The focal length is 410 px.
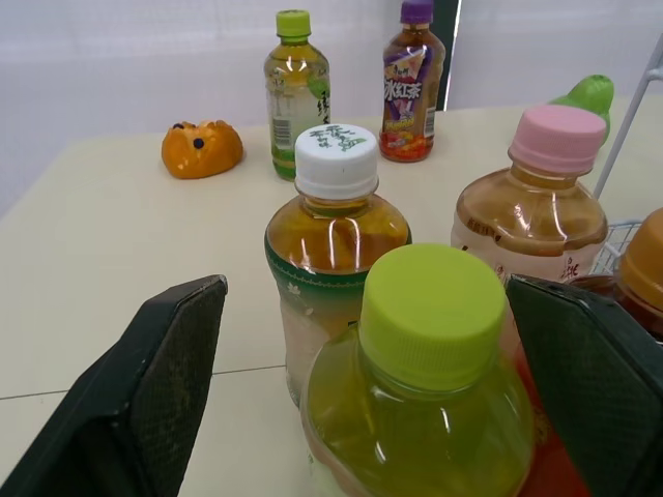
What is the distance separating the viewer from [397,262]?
0.295ft

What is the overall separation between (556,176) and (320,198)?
0.292ft

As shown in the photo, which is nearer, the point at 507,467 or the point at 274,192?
the point at 507,467

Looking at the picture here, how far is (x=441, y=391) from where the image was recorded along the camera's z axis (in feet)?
0.268

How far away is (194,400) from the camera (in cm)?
7.7

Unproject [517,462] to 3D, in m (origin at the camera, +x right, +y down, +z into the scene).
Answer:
(0.041, 0.048, 0.090)

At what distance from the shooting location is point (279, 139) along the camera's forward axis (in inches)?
16.30

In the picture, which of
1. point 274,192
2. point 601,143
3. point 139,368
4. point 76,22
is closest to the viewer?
point 139,368

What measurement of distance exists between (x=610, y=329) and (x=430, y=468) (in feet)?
0.153

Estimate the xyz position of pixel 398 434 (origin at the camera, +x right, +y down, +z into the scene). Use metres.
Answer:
(0.014, 0.041, 0.089)

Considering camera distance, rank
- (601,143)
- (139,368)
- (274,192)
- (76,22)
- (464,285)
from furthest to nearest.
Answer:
(76,22)
(274,192)
(601,143)
(464,285)
(139,368)

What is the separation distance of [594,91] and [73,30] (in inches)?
27.20

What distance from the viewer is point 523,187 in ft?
0.536

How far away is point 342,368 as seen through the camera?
10.5 centimetres

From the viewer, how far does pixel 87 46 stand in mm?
609

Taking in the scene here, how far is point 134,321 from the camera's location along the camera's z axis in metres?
0.071

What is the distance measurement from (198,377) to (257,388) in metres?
0.170

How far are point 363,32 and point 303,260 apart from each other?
60.7 centimetres

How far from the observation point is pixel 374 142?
143mm

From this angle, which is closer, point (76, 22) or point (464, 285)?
point (464, 285)

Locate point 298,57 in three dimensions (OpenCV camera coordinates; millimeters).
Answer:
(-31, -176, 374)

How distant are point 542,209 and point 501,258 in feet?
0.079

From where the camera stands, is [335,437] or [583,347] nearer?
[583,347]
